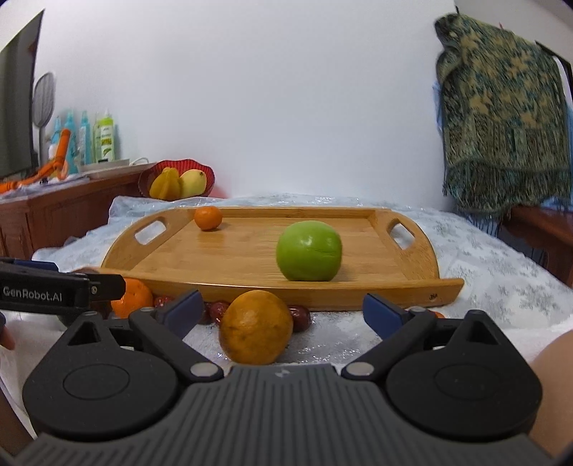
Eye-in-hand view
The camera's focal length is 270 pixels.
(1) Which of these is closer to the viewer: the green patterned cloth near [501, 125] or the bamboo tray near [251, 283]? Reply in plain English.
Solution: Looks like the bamboo tray.
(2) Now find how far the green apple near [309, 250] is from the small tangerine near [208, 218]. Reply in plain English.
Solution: Straight line: 20.9 cm.
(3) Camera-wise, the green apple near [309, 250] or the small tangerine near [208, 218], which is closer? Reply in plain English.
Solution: The green apple is closer.
